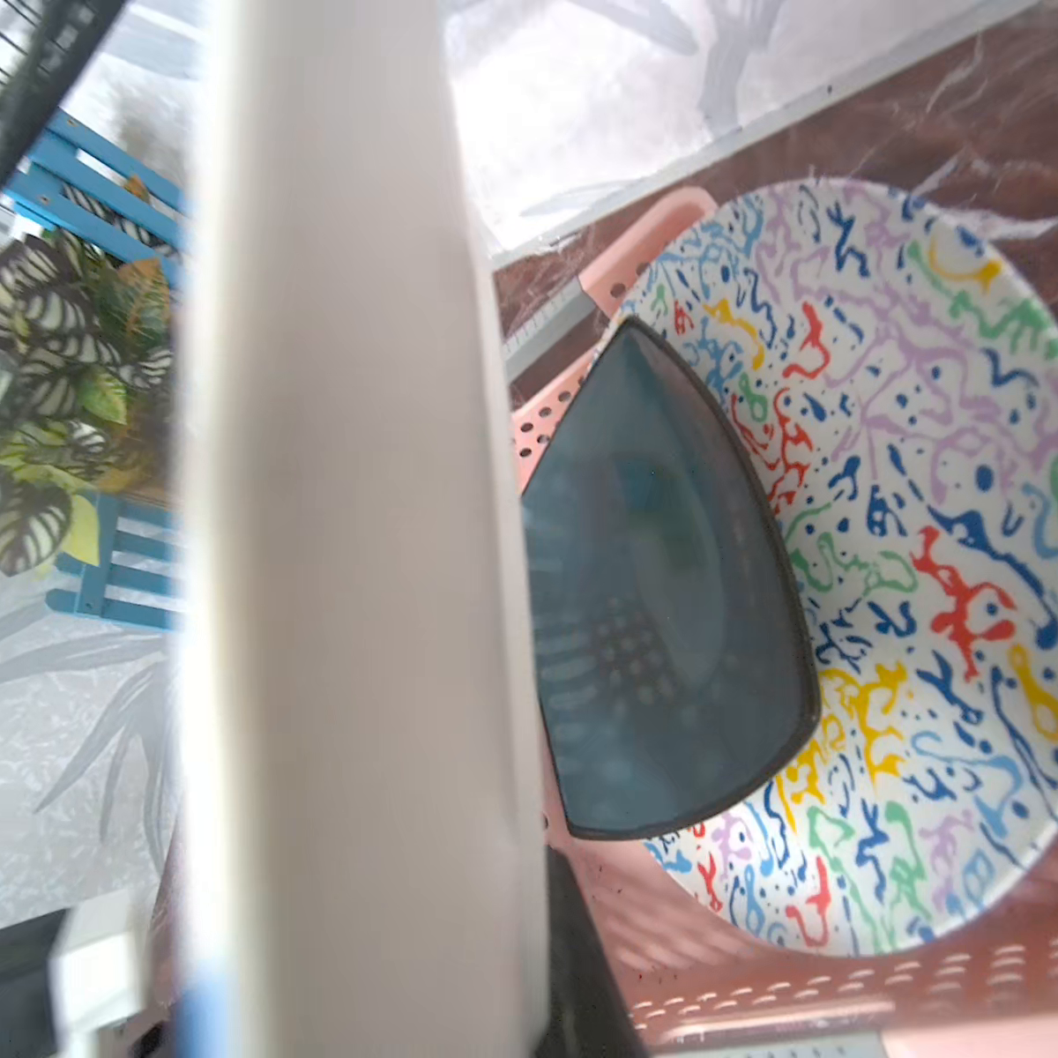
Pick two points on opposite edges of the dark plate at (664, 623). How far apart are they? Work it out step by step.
Real size ~ 19.3 cm
Edge pixels: (606, 338), (705, 820)
Apparent size = sqrt((705 - 606)**2 + (820 - 338)**2) = 492 px
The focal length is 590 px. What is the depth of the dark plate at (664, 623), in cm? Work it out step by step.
Depth = focal length * real size / apparent size = 590 * 19.3 / 492 = 23.1 cm
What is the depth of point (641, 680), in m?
0.258
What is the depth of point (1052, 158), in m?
0.246
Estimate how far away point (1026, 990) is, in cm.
14.3
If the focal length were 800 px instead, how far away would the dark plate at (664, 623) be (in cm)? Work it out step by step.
Depth = focal length * real size / apparent size = 800 * 19.3 / 492 = 31.4 cm
